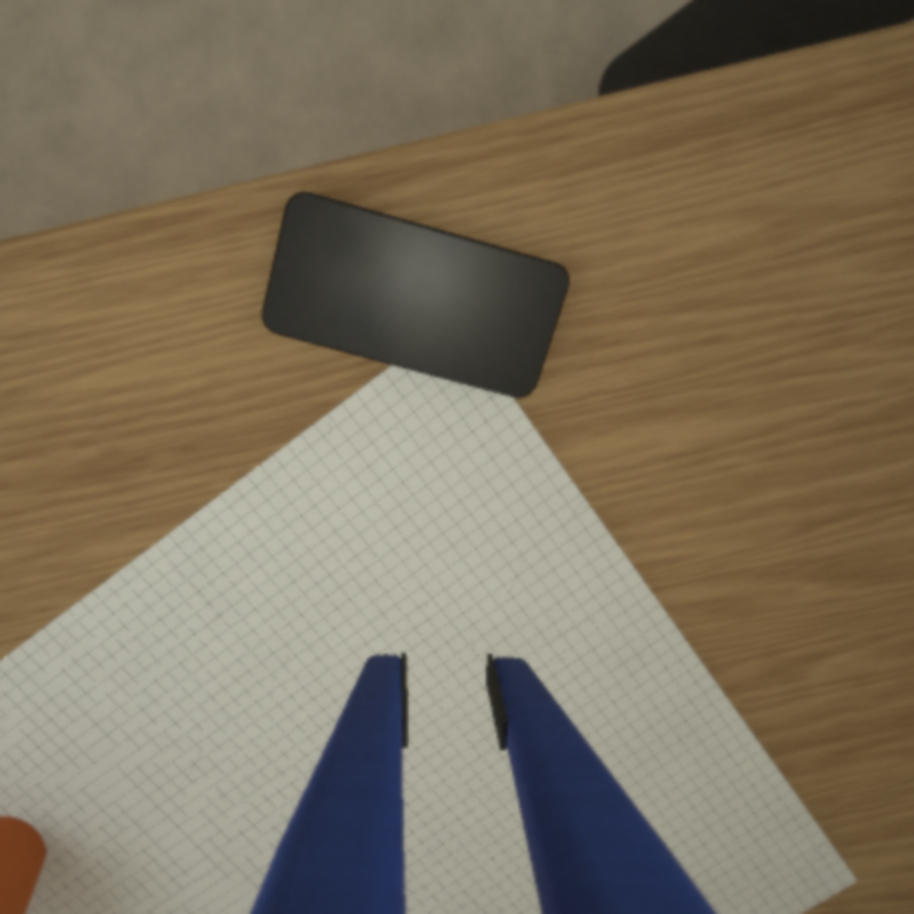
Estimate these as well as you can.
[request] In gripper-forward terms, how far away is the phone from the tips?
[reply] I'd say 300 millimetres.
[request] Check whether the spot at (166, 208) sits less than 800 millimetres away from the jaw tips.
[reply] yes
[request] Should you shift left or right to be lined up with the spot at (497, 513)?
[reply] I'd say right.
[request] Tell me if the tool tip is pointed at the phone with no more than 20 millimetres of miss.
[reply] no
